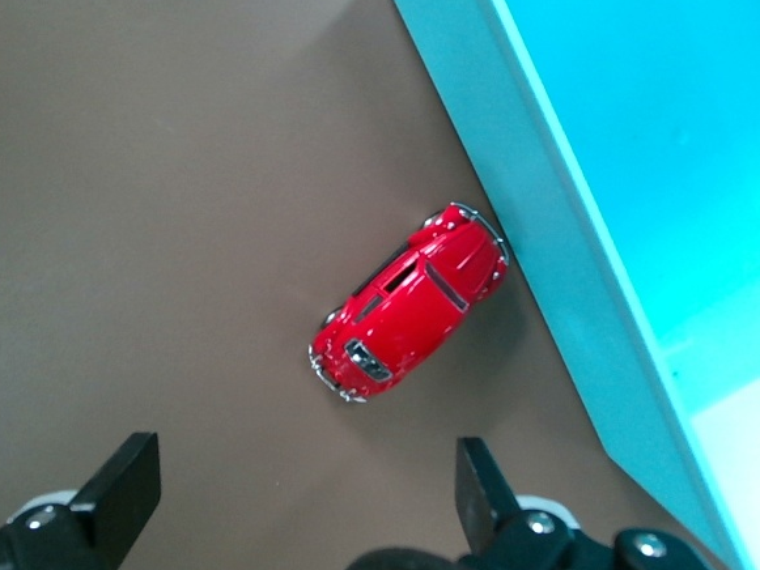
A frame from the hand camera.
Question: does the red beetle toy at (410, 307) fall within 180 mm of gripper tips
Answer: yes

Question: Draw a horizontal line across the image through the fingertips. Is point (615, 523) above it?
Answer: No.

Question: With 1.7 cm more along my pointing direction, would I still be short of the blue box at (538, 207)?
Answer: yes

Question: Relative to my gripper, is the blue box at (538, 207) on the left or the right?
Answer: Right, no doubt.

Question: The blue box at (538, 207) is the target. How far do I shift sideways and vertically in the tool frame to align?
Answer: Aligning the claw with the blue box at (538, 207) in the end effector's frame takes 83 mm to the right and 77 mm up.

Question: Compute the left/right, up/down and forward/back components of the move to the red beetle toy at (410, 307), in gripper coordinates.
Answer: It's 39 mm to the right, 34 mm up and 54 mm forward in the gripper's frame.

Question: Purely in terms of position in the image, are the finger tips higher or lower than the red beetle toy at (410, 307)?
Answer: The finger tips are lower in the image.

